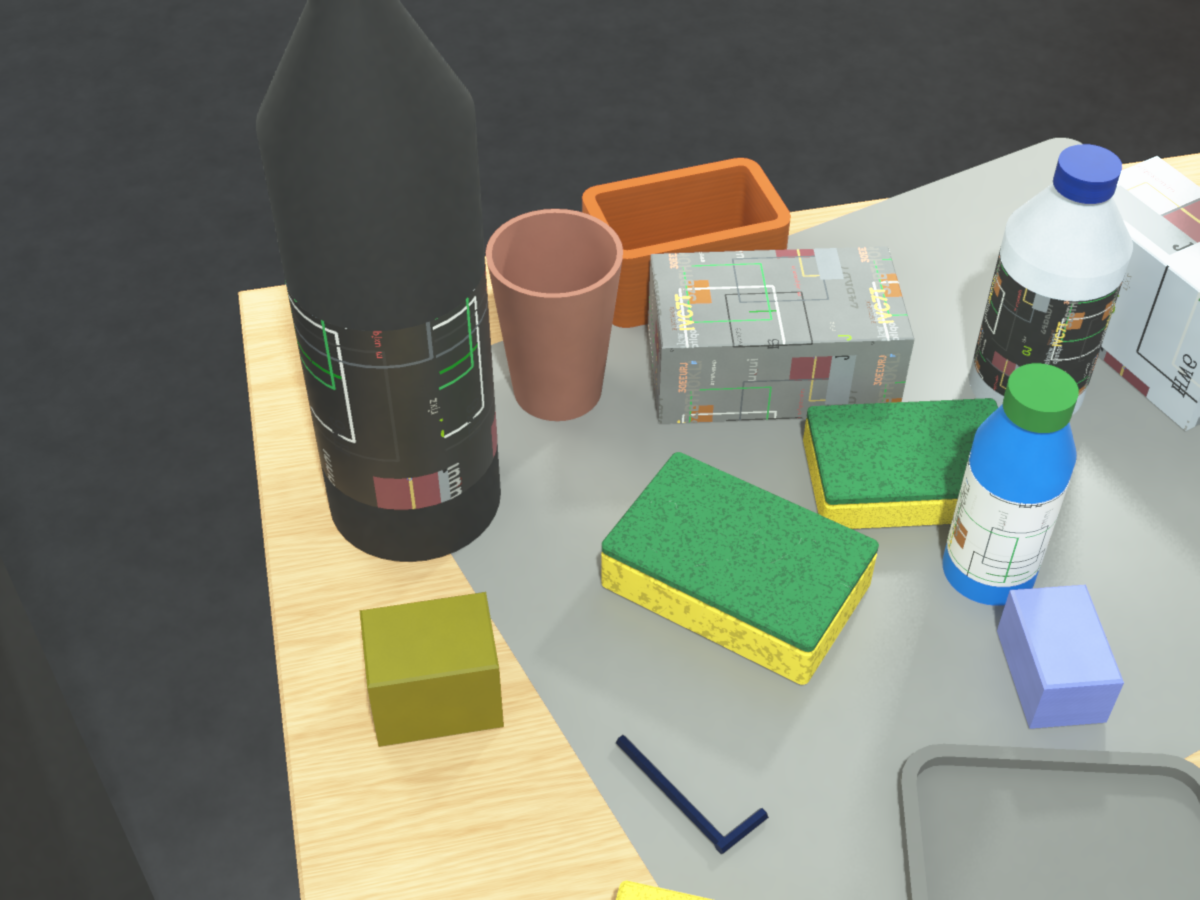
Query: Guess how far the cup located at (x=558, y=324) is from the lens. (in inches)
Result: In camera coordinates, the cup located at (x=558, y=324) has a depth of 30.1 inches.
Query: Guess how far the sponge located at (x=739, y=566) is from the lens. (in inches)
Result: In camera coordinates, the sponge located at (x=739, y=566) has a depth of 28.3 inches.
Query: Guess how far the bottle located at (x=1013, y=487) is from the lens. (in inches)
Result: In camera coordinates, the bottle located at (x=1013, y=487) has a depth of 26.9 inches.
Query: Guess how far the block located at (x=1059, y=656) is from the lens. (in inches)
Result: In camera coordinates, the block located at (x=1059, y=656) has a depth of 26.9 inches.
Query: Guess how far pixel (x=834, y=80) is from the lens. (in inches)
Result: In camera coordinates, pixel (x=834, y=80) has a depth of 96.9 inches.
Query: Guess how far pixel (x=358, y=440) is from the lens. (in inches)
Result: In camera coordinates, pixel (x=358, y=440) has a depth of 27.6 inches.
Query: Let me know the depth of pixel (x=574, y=157). (in inches)
Result: The camera is separated from pixel (x=574, y=157) by 91.3 inches.
